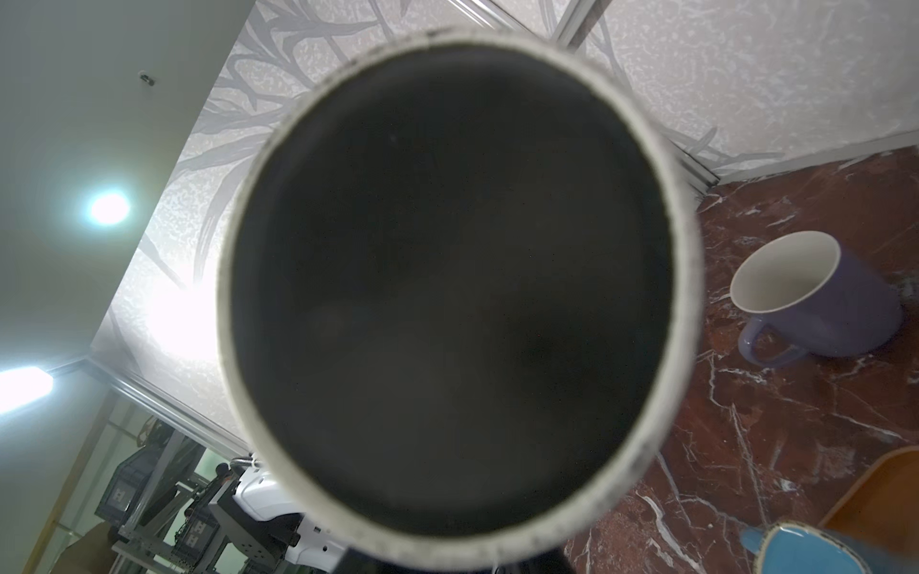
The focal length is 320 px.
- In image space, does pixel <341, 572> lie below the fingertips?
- Yep.
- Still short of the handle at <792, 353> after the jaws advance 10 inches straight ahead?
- Nope
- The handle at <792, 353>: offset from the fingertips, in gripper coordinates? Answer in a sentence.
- Using the gripper's own axes, the move from the fingertips to the handle at <792, 353> is 13.8 inches to the right, 4.4 inches down and 7.8 inches forward.
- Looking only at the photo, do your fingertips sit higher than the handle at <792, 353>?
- Nope.
